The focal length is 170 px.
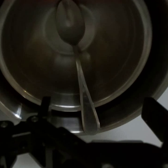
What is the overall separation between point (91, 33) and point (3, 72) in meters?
0.14

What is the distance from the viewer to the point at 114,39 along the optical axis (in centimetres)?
24.3

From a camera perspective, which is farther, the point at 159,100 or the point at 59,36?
the point at 159,100

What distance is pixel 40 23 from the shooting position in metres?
0.24

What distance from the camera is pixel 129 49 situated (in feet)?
0.76

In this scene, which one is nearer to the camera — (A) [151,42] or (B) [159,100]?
(A) [151,42]

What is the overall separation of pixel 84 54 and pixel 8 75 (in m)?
0.12

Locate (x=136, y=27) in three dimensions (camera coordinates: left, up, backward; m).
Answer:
(-0.060, 0.066, -0.206)

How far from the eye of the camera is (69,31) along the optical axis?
24.1 centimetres

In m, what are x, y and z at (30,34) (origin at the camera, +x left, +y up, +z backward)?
(0.075, 0.069, -0.230)

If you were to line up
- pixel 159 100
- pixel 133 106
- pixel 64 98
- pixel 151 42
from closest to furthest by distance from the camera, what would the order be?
1. pixel 151 42
2. pixel 133 106
3. pixel 64 98
4. pixel 159 100

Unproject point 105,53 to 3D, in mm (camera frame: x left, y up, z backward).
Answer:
(-30, 45, -256)

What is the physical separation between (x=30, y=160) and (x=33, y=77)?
0.22 metres

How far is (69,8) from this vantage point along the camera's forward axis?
0.23 meters

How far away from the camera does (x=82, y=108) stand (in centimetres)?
23.7

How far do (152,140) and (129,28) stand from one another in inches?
9.77

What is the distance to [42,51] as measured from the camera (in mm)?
251

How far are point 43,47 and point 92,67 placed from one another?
0.08 metres

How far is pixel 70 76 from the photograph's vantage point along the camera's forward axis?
0.26 metres

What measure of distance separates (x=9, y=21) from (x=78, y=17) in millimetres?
95

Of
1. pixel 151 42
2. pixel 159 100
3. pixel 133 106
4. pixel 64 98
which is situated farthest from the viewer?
pixel 159 100

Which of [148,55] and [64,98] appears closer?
[148,55]

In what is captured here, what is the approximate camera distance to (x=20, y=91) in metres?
0.22
